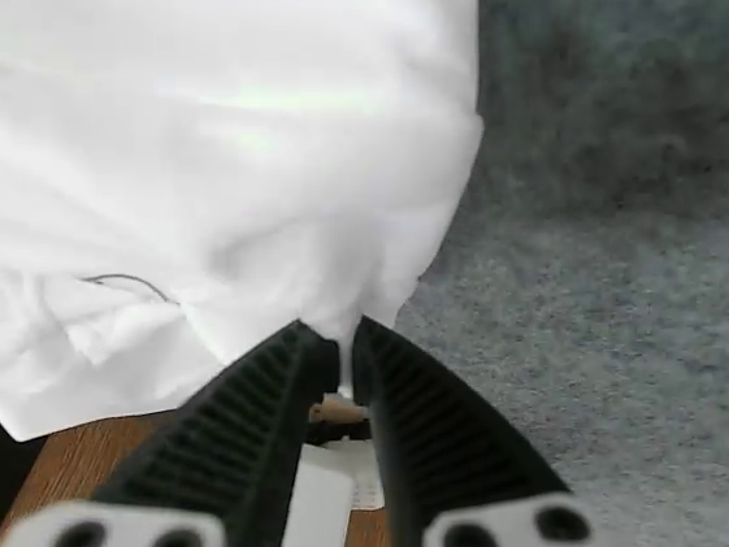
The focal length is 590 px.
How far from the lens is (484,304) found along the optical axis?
168 millimetres

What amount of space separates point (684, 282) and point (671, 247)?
0.01 meters

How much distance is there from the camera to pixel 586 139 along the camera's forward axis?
0.12m

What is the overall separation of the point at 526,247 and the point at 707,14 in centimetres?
6.5

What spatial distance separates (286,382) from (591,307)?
92mm

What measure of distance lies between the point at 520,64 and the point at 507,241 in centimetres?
4.9

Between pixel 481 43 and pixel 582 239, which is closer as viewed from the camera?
pixel 481 43

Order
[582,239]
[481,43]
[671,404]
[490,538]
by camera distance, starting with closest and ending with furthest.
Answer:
[490,538] → [481,43] → [582,239] → [671,404]

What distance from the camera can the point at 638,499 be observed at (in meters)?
0.26

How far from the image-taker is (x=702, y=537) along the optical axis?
28.5cm

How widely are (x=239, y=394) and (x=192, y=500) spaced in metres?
0.02

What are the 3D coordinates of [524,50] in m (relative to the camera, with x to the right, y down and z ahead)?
(0.028, -0.040, 0.104)

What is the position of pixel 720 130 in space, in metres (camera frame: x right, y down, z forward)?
(0.067, -0.027, 0.109)

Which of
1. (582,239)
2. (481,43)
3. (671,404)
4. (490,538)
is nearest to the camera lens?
(490,538)

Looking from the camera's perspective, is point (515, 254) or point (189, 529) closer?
point (189, 529)

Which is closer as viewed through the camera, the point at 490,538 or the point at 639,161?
the point at 490,538

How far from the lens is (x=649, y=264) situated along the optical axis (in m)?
0.14

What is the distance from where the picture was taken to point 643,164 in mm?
119

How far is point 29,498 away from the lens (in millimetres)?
231

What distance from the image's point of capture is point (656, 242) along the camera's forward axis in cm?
13.5

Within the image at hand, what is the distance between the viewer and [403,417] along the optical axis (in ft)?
0.33

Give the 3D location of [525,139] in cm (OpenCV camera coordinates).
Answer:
(3.3, -2.7, 11.9)

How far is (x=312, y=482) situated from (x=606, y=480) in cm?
12.6
